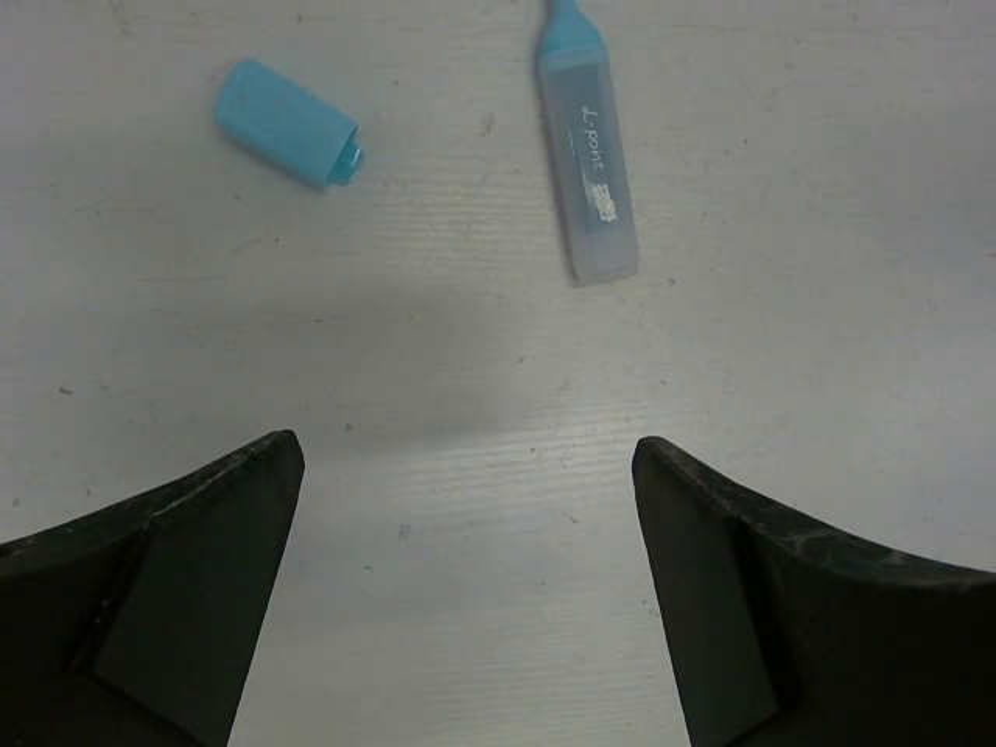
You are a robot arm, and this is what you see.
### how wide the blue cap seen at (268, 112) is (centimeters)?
From the image, the width of the blue cap seen at (268, 112) is estimated at 2.4cm.

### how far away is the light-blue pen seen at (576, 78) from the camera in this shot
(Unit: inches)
From the viewpoint of this photo, the light-blue pen seen at (576, 78) is 7.9in away.

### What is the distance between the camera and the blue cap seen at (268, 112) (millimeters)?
The camera is separated from the blue cap seen at (268, 112) by 185mm.

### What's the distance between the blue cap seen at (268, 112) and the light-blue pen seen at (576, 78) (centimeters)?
Going straight from the blue cap seen at (268, 112) to the light-blue pen seen at (576, 78) covers 10.0cm.

